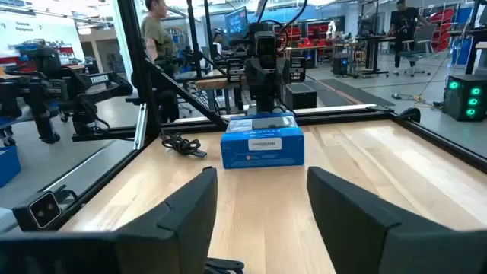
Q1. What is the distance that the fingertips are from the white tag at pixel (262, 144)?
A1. 0.399 m

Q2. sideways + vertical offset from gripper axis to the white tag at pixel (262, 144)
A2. right by 0.028 m, then down by 0.135 m

